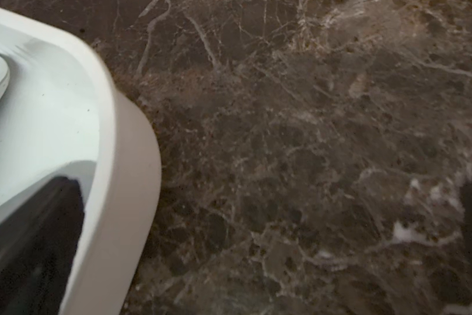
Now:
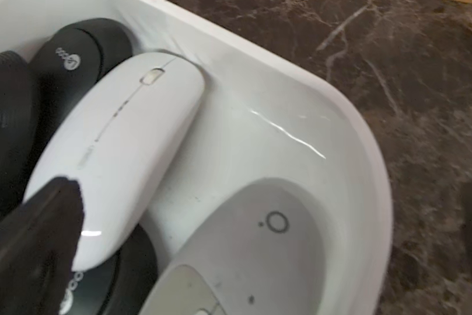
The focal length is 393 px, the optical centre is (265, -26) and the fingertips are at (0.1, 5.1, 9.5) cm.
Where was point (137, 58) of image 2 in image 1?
out of view
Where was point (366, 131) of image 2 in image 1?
[107, 87]
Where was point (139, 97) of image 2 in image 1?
out of view
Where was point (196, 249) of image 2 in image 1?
out of view
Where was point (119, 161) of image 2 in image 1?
out of view
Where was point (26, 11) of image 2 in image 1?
out of view
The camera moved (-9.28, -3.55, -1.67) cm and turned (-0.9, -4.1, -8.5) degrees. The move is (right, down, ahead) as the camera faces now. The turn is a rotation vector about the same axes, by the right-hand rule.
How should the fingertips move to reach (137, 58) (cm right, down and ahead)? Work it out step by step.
Match in image 1: out of view, so can't triangulate
Depth ≈ 24.6 cm
Right of the camera ≈ -8.0 cm
Down from the camera ≈ 4.9 cm
Offset = (right, down, depth) − fingertips = (-8.0, 4.9, 24.6) − (0.1, 5.1, 9.5) = (-8.1, -0.2, 15.1) cm
Would the fingertips close on that exact spot? no
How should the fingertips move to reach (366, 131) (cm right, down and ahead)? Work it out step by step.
Match in image 1: (107, 87)
Lens distortion: small
With the camera's turn undone = (107, 87) rotated by (0.9, 4.1, 8.5) degrees = (125, 56)
Shift in x = 125 − 366 = -241 px
Pixels from centre = 125 − 265 = -140 px
Depth = (focal length × move right − pixels from centre × move ahead) ÷ shift = (393 × (-9.28) − (-140) × (-1.67)) ÷ (-241) = (-3647.04 − 233.8) ÷ (-241) = -3880.84 ÷ (-241) = 16.1 cm
Right of the camera ≈ 4.2 cm
Down from the camera ≈ 6.0 cm
Offset = (right, down, depth) − fingertips = (4.2, 6.0, 16.1) − (0.1, 5.1, 9.5) = (4.1, 0.9, 6.6) cm
Would the fingertips close on that exact spot? no
